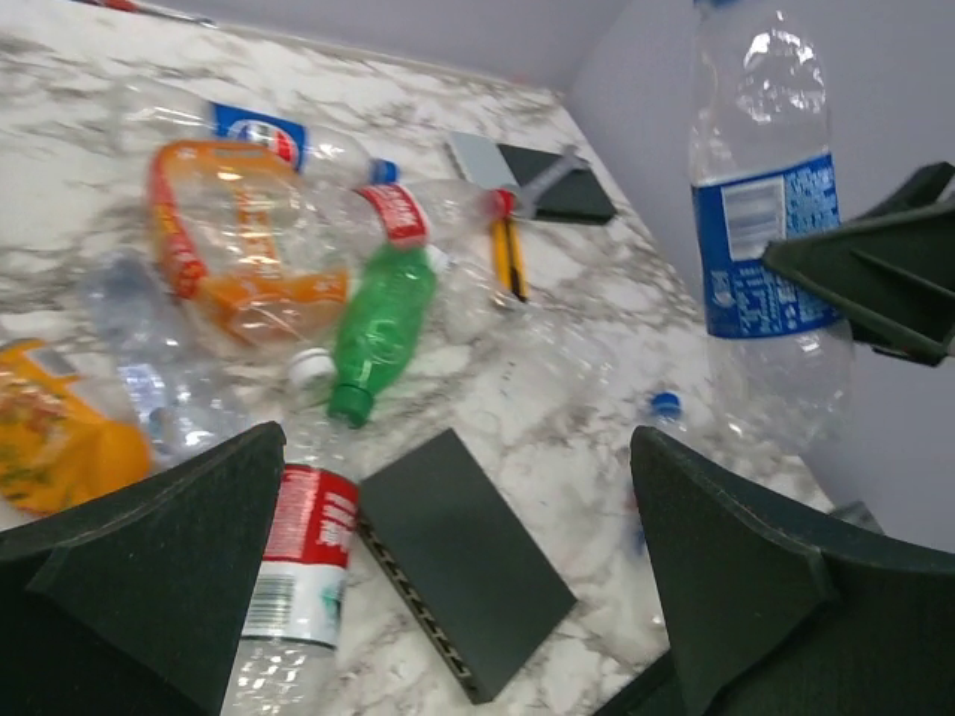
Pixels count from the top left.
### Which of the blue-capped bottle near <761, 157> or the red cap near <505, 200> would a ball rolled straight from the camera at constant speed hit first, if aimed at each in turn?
The blue-capped bottle

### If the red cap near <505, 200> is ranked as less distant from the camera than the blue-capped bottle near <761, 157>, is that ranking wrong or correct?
Wrong

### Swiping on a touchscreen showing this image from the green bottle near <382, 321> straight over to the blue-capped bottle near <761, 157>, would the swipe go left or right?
Right

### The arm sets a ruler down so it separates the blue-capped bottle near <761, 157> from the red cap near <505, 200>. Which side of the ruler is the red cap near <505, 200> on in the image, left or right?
Left

